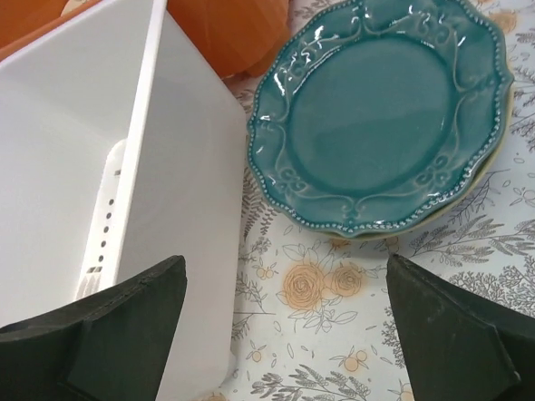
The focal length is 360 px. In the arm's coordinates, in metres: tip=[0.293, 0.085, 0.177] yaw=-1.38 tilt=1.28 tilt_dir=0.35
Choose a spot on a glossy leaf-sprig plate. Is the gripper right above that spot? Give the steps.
Glossy leaf-sprig plate: pixel (376, 121)
Going straight down, the gripper lands at: (383, 307)
Error right in the image ≈ 0.022 m
Error up in the image ≈ 0.133 m
Image right, in the arm's axes = (cos(yaw), sin(yaw)) = (cos(-1.38), sin(-1.38)) = (0.190, -0.982)
Image up, in the arm's axes = (-sin(yaw), cos(yaw)) = (0.982, 0.190)
Move = error right · image right + error up · image up = 0.022 · (0.190, -0.982) + 0.133 · (0.982, 0.190) = (0.135, 0.004) m
Target = tip + move = (0.293, 0.085) + (0.135, 0.004) = (0.428, 0.089) m
Length of the move = √(0.135² + 0.004²) = 0.135 m
Lined up (within 0.02 m)? 0.135 ≥ 0.02, so no
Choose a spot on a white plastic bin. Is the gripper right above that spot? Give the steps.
White plastic bin: pixel (124, 92)
Going straight down, the gripper lands at: (383, 307)
Error right in the image ≈ -0.241 m
Error up in the image ≈ 0.236 m
Image right, in the arm's axes = (cos(yaw), sin(yaw)) = (cos(-1.38), sin(-1.38)) = (0.190, -0.982)
Image up, in the arm's axes = (-sin(yaw), cos(yaw)) = (0.982, 0.190)
Move = error right · image right + error up · image up = -0.241 · (0.190, -0.982) + 0.236 · (0.982, 0.190) = (0.186, 0.282) m
Target = tip + move = (0.293, 0.085) + (0.186, 0.282) = (0.479, 0.367) m
Length of the move = √(0.186² + 0.282²) = 0.338 m
Lined up (within 0.02 m)? 0.338 ≥ 0.02, so no
